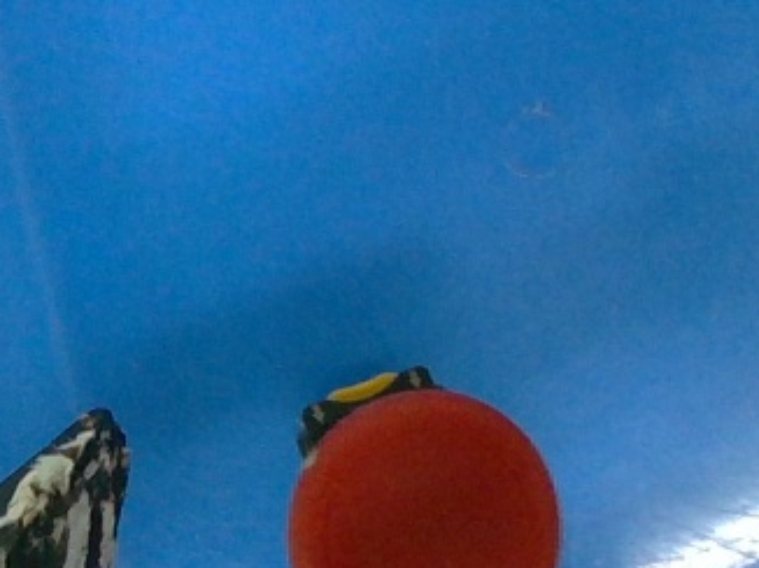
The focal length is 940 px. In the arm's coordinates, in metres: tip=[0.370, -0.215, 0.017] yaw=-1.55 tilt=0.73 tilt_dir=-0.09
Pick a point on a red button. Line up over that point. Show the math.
Red button: pixel (424, 527)
Where the gripper would land: (483, 438)
Error right in the image ≈ -0.008 m
Error up in the image ≈ -0.012 m
Image right, in the arm's axes = (cos(yaw), sin(yaw)) = (cos(-1.55), sin(-1.55)) = (0.021, -1.000)
Image up, in the arm's axes = (-sin(yaw), cos(yaw)) = (1.000, 0.021)
Move = error right * image right + error up * image up = -0.008 * (0.021, -1.000) + (-0.012) * (1.000, 0.021) = (-0.012, 0.008) m
Target = tip + move = (0.370, -0.215) + (-0.012, 0.008) = (0.358, -0.207) m
Length of the move = sqrt((-0.012)^2 + 0.008^2) = 0.014 m
Lined up already (within 0.02 m)? 0.014 < 0.02, so yes
